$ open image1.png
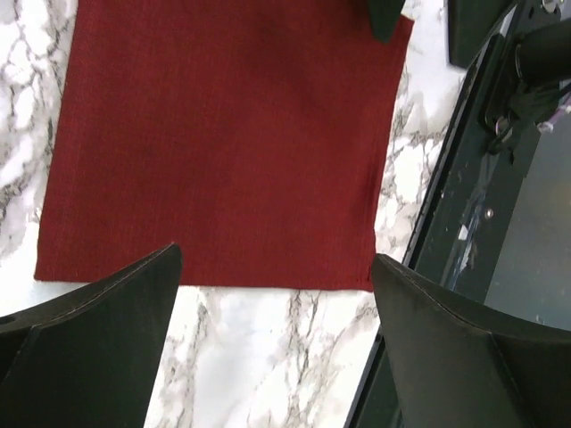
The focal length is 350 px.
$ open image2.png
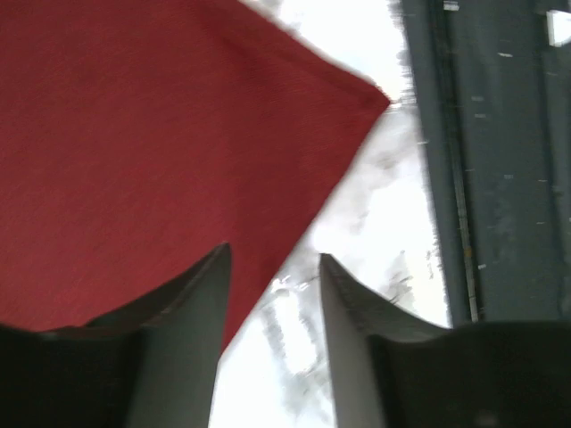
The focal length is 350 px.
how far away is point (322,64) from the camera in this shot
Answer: Roughly 18.2 cm.
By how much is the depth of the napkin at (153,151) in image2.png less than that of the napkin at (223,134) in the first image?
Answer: 5.1 cm.
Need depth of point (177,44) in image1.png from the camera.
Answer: Roughly 22.7 cm.
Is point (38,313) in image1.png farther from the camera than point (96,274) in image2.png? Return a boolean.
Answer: False
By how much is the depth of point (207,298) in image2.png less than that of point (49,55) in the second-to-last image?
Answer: 8.4 cm.
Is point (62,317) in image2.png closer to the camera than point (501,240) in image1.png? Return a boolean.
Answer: True
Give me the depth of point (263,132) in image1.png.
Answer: Roughly 25.9 cm.
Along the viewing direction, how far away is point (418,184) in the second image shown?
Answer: Roughly 18.8 cm.
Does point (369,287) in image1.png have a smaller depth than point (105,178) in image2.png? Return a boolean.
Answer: False
